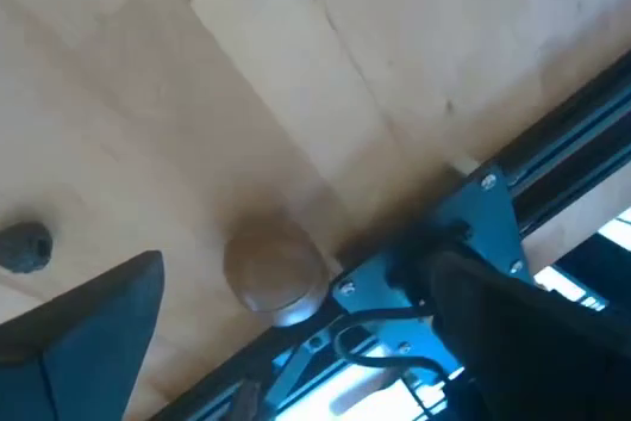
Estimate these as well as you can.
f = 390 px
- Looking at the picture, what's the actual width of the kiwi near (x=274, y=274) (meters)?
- 0.047 m
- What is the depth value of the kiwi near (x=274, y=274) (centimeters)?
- 19.1 cm
